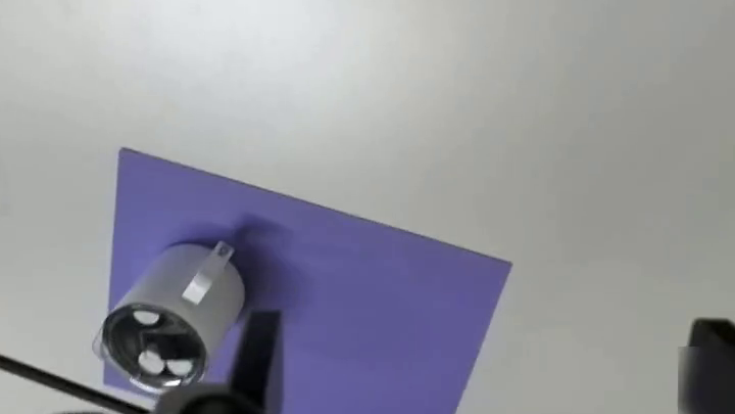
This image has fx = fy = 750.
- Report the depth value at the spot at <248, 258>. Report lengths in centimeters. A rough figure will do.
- That's 62 cm.
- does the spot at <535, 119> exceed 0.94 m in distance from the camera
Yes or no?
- no
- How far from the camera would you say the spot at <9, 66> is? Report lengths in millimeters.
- 581 mm, roughly.
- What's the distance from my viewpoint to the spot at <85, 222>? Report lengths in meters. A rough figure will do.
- The camera is 0.63 m from the spot at <85, 222>.
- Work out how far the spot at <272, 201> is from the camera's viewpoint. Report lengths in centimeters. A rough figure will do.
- Close to 60 cm.
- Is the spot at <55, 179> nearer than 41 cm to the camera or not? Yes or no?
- no
